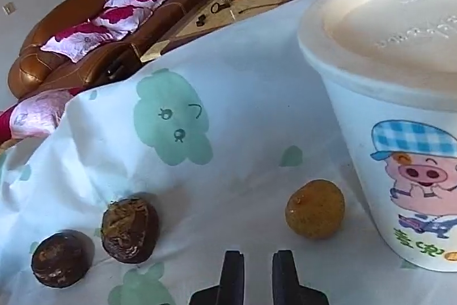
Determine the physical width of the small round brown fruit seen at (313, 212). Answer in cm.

2.6 cm

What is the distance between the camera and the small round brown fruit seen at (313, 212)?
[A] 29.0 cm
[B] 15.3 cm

B

